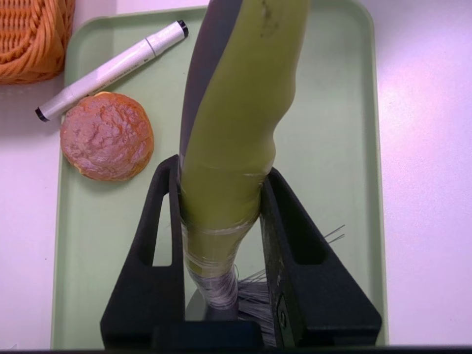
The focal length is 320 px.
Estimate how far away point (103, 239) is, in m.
0.282
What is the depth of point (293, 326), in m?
0.085
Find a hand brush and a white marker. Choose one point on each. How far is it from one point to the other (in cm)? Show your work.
Hand brush: at (241, 98), depth: about 9.2 cm
White marker: at (110, 71), depth: about 27.3 cm
Gap in the image plane: about 11.1 cm
Depth gap = 27.3 - 9.2 = 18.1 cm
Total distance = sqrt(gap in the image plane^2 + depth gap^2) = sqrt(11.1^2 + 18.1^2) = 21.2 cm
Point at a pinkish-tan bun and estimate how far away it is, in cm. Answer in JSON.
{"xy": [107, 136], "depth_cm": 23.0}
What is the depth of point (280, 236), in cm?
10.5
